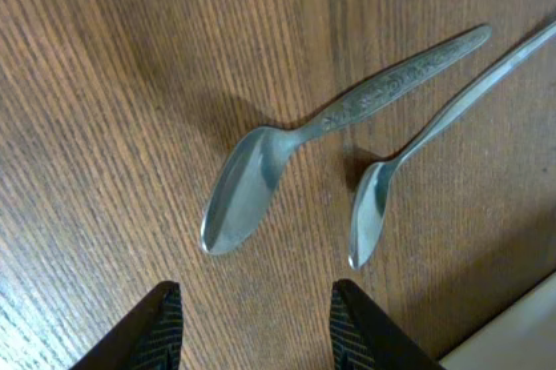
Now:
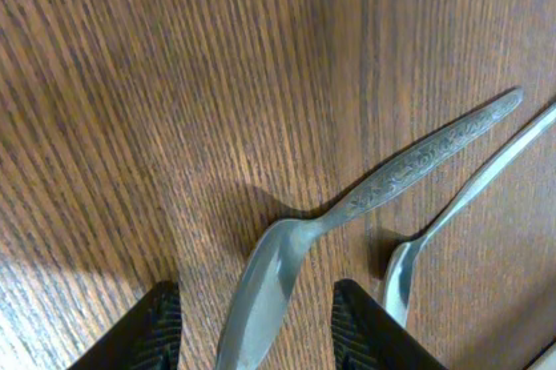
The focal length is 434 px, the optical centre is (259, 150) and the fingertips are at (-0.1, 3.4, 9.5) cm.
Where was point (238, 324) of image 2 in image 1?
[221, 205]
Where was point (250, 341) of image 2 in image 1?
[234, 222]
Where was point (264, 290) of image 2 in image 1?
[245, 184]
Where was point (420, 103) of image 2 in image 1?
[388, 33]
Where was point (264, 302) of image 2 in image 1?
[246, 195]
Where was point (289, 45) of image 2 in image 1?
out of view
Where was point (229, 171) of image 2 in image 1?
[216, 81]
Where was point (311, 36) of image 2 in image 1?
out of view
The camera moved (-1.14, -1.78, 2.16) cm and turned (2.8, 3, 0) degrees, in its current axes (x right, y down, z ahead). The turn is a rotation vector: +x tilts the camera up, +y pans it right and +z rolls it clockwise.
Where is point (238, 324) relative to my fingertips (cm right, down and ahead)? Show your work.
Match in image 1: (221, 205)
Lens distortion: small
Corrected for the turn = (221, 205) rotated by (-2.8, -3, 0) degrees = (198, 227)
Parallax in y = 227 − 324 = -97 px
Pixels from centre = 227 − 150 = 77 px
Depth = (focal length × move down − pixels from centre × move ahead) ÷ parallax = (434 × (-1.78) − 77 × 2.16) ÷ (-97) = (-772.52 − 166.32) ÷ (-97) = -938.84 ÷ (-97) = 9.7 cm
Right of the camera = (x − centre x) × depth ÷ focal length = (238 − 259) × 9.7 ÷ 434 = -0.5 cm
Down from the camera = (y − centre y) × depth ÷ focal length = (324 − 150) × 9.7 ÷ 434 = 3.9 cm
From the fingertips = (right, down, depth) − fingertips = (-0.5, 3.9, 9.7) − (-0.1, 3.4, 9.5) = (-0.4, 0.5, 0.2) cm
Would closing now pinch that exact spot? yes
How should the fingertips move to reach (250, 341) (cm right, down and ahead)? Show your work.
Match in image 1: (234, 222)
Lens distortion: small
Corrected for the turn = (234, 222) rotated by (-2.8, -3, 0) degrees = (211, 244)
Parallax in y = 244 − 341 = -97 px
Pixels from centre = 244 − 150 = 94 px
Depth = (focal length × move down − pixels from centre × move ahead) ÷ parallax = (434 × (-1.78) − 94 × 2.16) ÷ (-97) = (-772.52 − 203.04) ÷ (-97) = -975.56 ÷ (-97) = 10.1 cm
Right of the camera = (x − centre x) × depth ÷ focal length = (250 − 259) × 10.1 ÷ 434 = -0.2 cm
Down from the camera = (y − centre y) × depth ÷ focal length = (341 − 150) × 10.1 ÷ 434 = 4.4 cm
From the fingertips = (right, down, depth) − fingertips = (-0.2, 4.4, 10.1) − (-0.1, 3.4, 9.5) = (-0.1, 1.0, 0.6) cm
Would closing now pinch that exact spot? maybe
